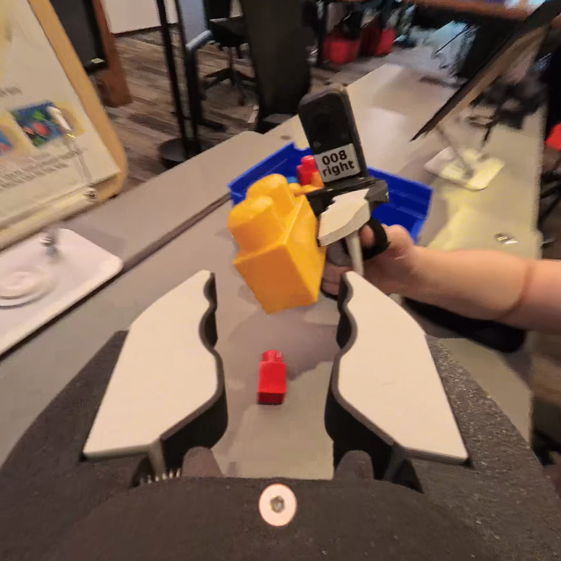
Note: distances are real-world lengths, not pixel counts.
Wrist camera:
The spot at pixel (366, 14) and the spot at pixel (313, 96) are 233.7 in apart.
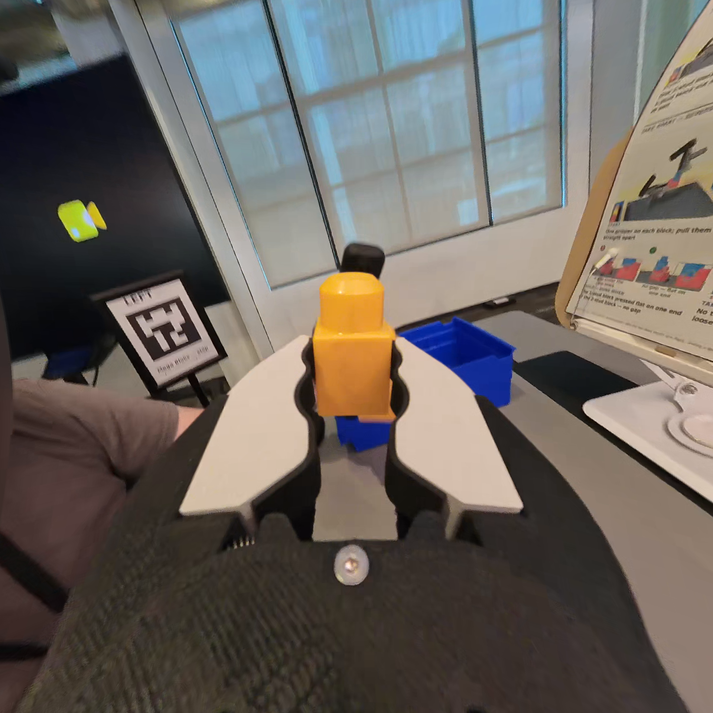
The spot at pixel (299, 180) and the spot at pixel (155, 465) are 121.2 in apart.
